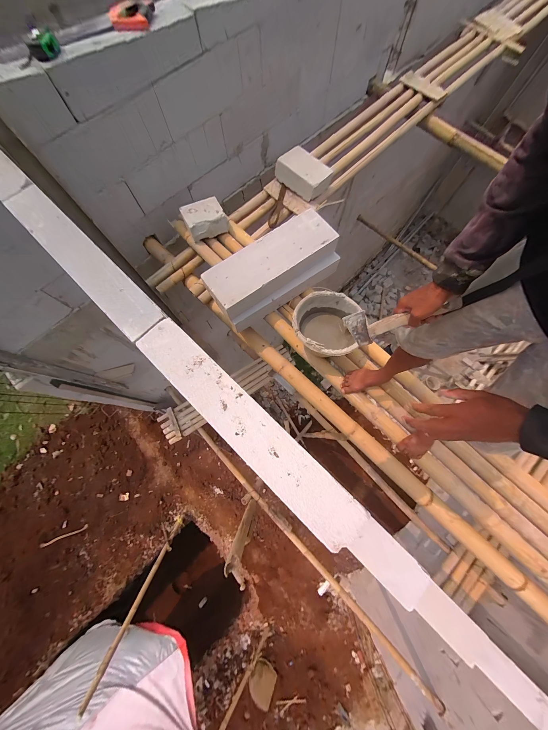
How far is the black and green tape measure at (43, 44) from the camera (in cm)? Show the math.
Opposite edges: (38, 31), (52, 60)
Actual size ≈ 10.7 cm
Size in the image = √((52 − 38)² + (60 − 31)²) = 32 px
Focal length ≈ 230 px
Distance from the camera = focal length × actual size / size in the image = 230 × 10.7 / 32 = 76.9 cm
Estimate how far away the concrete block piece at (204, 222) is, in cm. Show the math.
Opposite edges: (186, 226), (224, 212)
Actual size ≈ 21.3 cm
Size in the image = √((224 − 186)² + (226 − 212)²) = 40 px
Distance from the camera = focal length × actual size / size in the image = 230 × 21.3 / 40 = 122.5 cm
